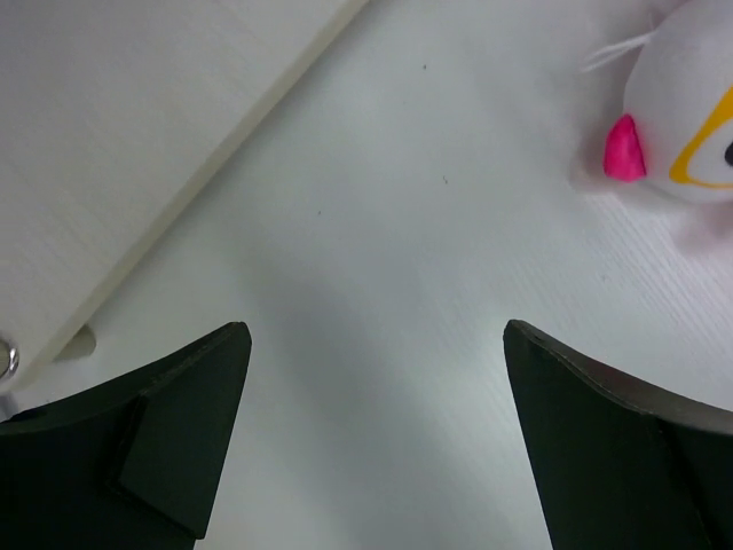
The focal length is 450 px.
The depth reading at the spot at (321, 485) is 29.9 cm.
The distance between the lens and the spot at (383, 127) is 29.6 cm.
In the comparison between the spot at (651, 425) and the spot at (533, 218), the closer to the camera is the spot at (651, 425).
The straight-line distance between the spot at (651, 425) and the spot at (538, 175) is 24.0 cm.
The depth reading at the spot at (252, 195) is 30.7 cm.
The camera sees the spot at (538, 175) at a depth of 28.4 cm.
